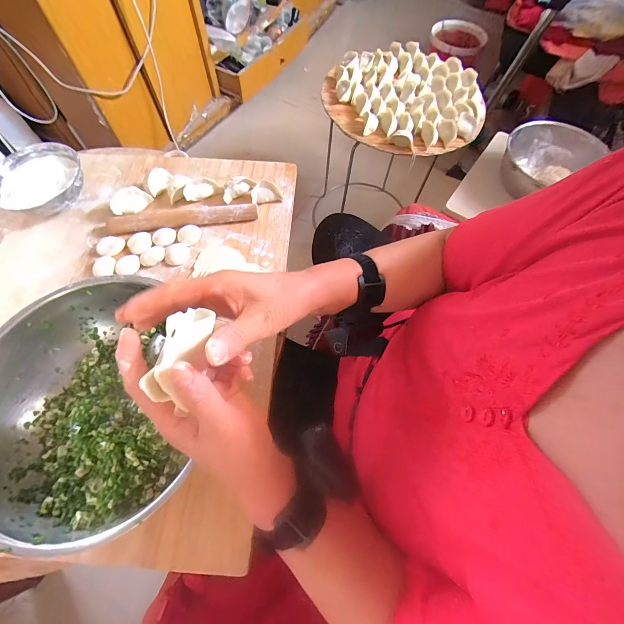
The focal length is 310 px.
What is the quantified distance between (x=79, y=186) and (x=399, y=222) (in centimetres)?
62.8

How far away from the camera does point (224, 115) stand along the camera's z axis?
140.7 centimetres

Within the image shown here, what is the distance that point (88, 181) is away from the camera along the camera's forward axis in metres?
0.58

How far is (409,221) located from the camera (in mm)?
700

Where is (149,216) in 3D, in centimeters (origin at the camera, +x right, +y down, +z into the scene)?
(-27.6, -16.3, 52.0)

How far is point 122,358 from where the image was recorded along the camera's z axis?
0.692 ft

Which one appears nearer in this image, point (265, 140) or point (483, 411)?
point (483, 411)

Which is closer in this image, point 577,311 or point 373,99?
point 577,311

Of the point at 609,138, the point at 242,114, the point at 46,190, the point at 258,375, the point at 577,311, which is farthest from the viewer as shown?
the point at 242,114

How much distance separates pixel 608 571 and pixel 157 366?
254 mm

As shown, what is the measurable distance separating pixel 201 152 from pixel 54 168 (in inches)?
40.92

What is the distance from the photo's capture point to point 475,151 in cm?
128.4

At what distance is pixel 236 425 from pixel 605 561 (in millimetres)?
203

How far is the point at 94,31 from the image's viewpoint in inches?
34.17

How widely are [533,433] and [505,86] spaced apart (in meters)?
1.33

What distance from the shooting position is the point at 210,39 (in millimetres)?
1215

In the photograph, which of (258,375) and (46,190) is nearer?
(258,375)

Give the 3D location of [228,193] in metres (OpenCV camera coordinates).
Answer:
(-0.147, -0.208, 0.536)

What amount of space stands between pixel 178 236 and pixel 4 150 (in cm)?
91.5

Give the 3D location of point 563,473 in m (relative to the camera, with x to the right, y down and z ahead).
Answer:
(0.135, 0.087, 0.164)

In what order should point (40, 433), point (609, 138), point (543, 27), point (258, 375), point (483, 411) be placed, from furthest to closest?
1. point (609, 138)
2. point (543, 27)
3. point (40, 433)
4. point (258, 375)
5. point (483, 411)

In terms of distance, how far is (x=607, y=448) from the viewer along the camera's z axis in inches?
6.01

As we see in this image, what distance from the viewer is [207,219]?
20.44 inches
